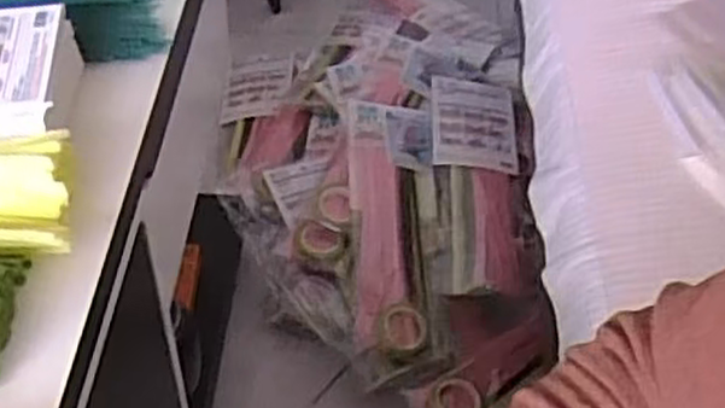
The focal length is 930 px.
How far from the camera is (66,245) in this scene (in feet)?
1.746

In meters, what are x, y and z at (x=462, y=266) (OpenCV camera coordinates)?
(0.115, 0.074, 1.129)

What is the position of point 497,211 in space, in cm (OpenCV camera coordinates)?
(16.5, 1.0, 120.3)

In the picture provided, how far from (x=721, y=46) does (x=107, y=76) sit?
62.9cm

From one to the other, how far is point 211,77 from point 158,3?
0.788 metres

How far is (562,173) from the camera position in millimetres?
928

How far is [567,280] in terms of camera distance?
845 millimetres

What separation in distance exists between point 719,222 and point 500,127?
0.510m

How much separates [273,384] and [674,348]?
2.676 ft

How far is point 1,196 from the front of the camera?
547 millimetres

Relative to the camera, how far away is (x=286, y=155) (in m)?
1.377

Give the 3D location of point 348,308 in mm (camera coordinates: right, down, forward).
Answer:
(-20, 128, 1146)

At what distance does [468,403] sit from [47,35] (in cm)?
64.8

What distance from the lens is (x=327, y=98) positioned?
1.410 m

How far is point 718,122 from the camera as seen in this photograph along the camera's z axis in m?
0.871

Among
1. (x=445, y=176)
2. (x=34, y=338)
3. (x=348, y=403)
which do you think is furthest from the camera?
(x=445, y=176)

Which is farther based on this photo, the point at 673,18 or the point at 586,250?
the point at 673,18

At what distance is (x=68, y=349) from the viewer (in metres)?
0.508

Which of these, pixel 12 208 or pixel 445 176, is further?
pixel 445 176

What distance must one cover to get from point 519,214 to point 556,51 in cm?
25.5

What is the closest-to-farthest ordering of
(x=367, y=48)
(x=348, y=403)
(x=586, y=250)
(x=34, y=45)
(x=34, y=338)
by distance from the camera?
(x=34, y=338) → (x=34, y=45) → (x=586, y=250) → (x=348, y=403) → (x=367, y=48)

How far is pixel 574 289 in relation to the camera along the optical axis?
838mm

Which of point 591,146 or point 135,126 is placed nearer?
point 135,126
